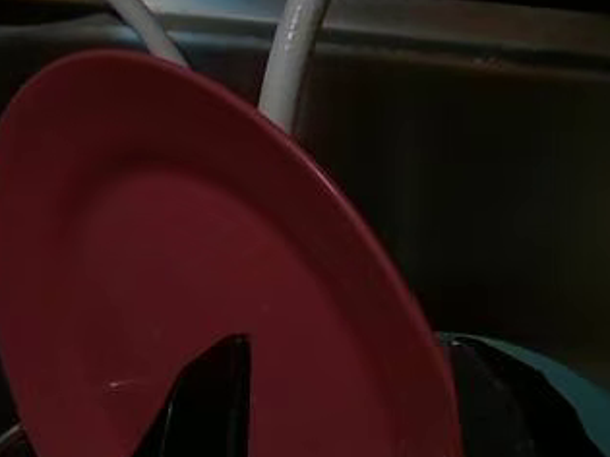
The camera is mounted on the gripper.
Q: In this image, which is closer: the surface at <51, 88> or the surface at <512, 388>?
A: Of the surface at <51, 88> and the surface at <512, 388>, the shallower in depth is the surface at <512, 388>.
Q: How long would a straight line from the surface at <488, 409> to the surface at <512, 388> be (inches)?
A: Measured point to point, the surface at <488, 409> and the surface at <512, 388> are 0.2 inches apart.
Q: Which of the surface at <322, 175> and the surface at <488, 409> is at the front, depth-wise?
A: When the surface at <322, 175> and the surface at <488, 409> are compared by distance to the camera, the closer is the surface at <488, 409>.
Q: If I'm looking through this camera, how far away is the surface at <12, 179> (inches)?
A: The distance from the camera to the surface at <12, 179> comes out to 10.5 inches.
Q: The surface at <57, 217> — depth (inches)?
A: Seen from the camera, the surface at <57, 217> lies at a depth of 10.4 inches.
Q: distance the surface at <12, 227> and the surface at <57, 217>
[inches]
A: Measured point to point, the surface at <12, 227> and the surface at <57, 217> are 1.0 inches apart.
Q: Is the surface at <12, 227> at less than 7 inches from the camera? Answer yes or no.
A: No
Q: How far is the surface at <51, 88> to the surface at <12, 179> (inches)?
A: The Euclidean distance from the surface at <51, 88> to the surface at <12, 179> measures 2.3 inches.
